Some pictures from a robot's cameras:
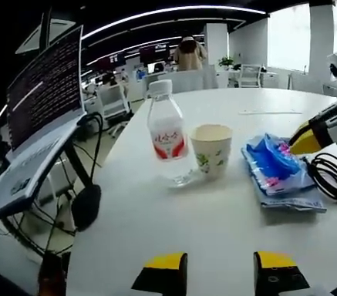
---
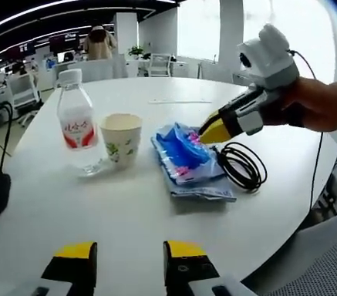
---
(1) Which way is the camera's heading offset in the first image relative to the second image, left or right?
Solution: left
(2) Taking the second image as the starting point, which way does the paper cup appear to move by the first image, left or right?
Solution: right
